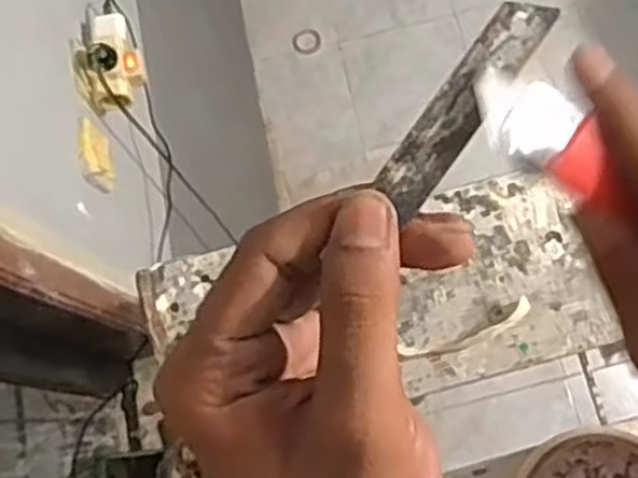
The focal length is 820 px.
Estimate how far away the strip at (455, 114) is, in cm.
24.8
